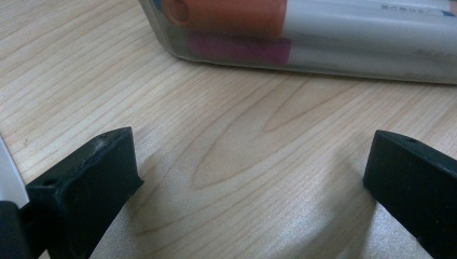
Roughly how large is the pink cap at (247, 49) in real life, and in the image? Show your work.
True span ~ 4.6 cm
Edge pixels: (189, 45), (289, 53)
Span in pixels = sqrt((289 - 189)**2 + (53 - 45)**2) = 100 px
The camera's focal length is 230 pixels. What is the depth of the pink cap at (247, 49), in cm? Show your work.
Distance = focal length * true span / span in pixels = 230 * 4.6 / 100 = 10.6 cm
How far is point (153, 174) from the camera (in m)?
0.099
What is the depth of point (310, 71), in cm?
11.4
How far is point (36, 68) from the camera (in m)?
0.121
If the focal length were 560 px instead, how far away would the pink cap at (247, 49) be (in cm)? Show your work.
Distance = focal length * true span / span in pixels = 560 * 4.6 / 100 = 25.8 cm
